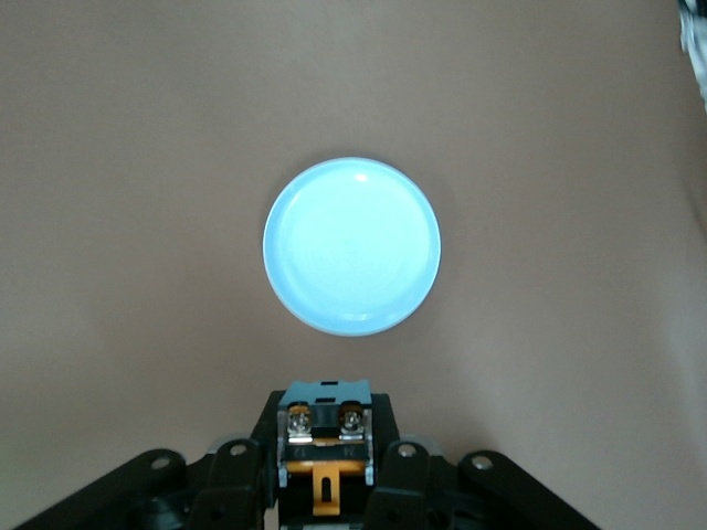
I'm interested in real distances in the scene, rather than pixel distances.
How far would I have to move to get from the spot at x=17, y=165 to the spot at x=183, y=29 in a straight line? 0.232 m
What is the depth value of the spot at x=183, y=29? 0.427 m
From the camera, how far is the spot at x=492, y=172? 0.450 m
